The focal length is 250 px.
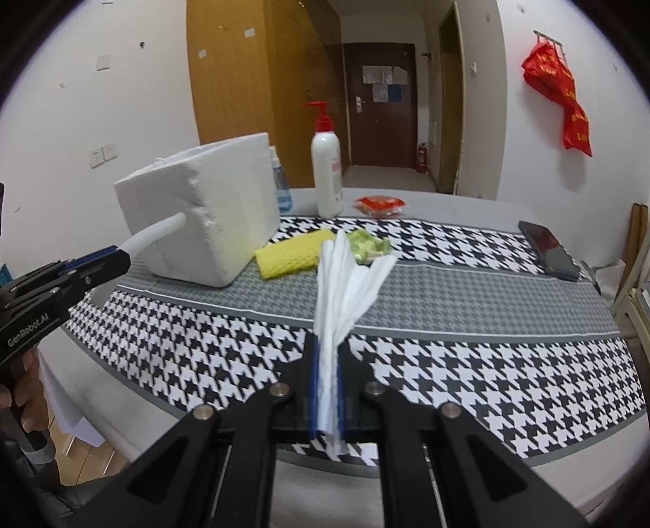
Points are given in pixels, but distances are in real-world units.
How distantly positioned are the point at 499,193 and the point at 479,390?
1319mm

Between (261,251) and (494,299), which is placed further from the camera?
(261,251)

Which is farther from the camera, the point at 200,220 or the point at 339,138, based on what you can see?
the point at 339,138

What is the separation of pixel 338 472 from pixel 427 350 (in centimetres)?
12.7

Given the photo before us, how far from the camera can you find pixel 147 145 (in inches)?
37.97

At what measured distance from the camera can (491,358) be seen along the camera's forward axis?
180 mm

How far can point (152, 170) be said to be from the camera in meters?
0.204

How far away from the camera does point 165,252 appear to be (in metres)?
0.279

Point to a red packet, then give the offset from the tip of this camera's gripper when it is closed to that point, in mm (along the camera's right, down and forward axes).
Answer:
(380, 203), offset (91, -159, 274)

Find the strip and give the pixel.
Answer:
[156, 233]

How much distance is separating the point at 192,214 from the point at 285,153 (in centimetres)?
141.7

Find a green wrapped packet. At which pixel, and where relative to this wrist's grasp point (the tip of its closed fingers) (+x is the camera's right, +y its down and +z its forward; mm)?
(368, 246), offset (50, -72, 164)

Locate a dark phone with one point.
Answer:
(549, 249)

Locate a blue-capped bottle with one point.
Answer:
(281, 182)

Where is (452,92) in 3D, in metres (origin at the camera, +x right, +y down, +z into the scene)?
(1.305, -1.893, 1.785)

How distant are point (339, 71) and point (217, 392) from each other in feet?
12.248

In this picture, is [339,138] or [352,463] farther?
[339,138]

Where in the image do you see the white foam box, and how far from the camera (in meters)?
[202,211], 0.229 meters

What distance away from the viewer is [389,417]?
2.42 inches

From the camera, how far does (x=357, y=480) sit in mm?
121

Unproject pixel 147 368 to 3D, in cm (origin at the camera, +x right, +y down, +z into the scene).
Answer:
(-18.6, 9.6, 19.8)

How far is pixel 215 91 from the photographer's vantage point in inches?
44.48

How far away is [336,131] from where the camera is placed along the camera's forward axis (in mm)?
2652
